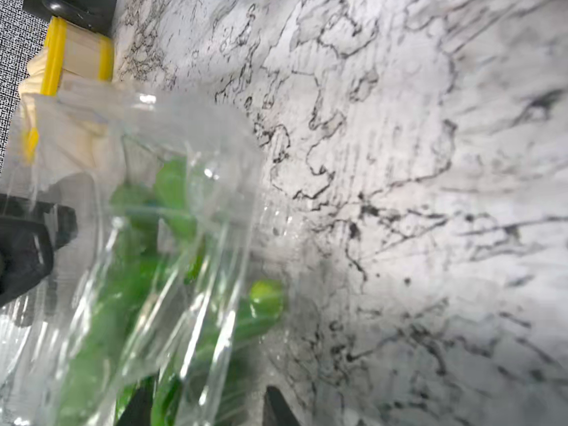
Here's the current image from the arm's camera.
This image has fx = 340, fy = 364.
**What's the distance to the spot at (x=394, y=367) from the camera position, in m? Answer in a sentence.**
The range from the camera to the spot at (x=394, y=367) is 0.092 meters.

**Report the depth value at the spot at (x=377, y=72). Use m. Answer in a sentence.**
The range from the camera to the spot at (x=377, y=72) is 0.112 meters.

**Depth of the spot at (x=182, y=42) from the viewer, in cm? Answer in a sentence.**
The spot at (x=182, y=42) is at a depth of 22.6 centimeters.

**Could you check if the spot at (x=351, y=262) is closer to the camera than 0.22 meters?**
yep

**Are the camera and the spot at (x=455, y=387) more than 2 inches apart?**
yep

